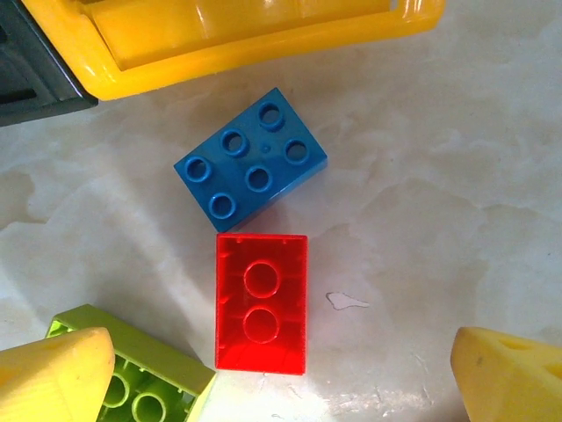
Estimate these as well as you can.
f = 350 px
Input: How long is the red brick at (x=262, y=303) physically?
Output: 4.8 cm
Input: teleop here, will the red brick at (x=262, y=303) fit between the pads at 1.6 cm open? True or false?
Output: false
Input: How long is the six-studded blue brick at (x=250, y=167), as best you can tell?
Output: 4.7 cm
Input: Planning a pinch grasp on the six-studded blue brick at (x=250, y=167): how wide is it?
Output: 3.1 cm
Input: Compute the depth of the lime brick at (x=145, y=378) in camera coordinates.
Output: 13.3 cm
